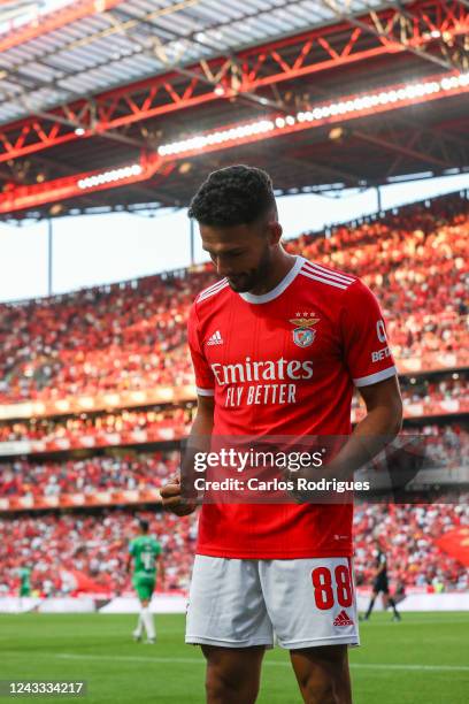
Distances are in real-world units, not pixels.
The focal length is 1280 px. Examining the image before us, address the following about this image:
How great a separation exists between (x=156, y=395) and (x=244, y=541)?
43042 mm

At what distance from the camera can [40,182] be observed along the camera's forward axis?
45312 millimetres

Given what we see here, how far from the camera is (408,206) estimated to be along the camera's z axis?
42969 millimetres

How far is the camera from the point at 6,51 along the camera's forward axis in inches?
1340

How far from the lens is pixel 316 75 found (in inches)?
1366

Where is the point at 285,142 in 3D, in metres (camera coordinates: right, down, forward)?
(1.55, -6.37, 38.72)

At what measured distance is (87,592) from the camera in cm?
4034

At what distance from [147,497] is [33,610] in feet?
29.8

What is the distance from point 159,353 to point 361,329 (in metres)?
44.4

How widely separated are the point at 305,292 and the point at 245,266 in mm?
278

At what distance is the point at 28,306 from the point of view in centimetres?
5616

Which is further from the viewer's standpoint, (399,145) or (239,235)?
(399,145)

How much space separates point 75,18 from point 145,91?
5.76 m

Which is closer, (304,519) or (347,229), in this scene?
(304,519)

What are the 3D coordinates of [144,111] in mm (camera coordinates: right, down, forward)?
(-2600, -6939, 36750)

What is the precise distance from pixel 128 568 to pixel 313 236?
86.0ft

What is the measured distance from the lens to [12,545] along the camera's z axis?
158 ft

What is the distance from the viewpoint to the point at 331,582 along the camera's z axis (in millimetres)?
4152

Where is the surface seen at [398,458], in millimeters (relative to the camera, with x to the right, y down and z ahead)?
(489, 317, 3809)

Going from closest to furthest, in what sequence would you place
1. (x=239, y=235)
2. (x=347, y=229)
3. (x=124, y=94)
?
(x=239, y=235), (x=124, y=94), (x=347, y=229)

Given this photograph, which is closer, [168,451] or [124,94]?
[124,94]

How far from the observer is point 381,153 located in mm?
42594

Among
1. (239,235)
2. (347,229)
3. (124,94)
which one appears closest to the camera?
(239,235)
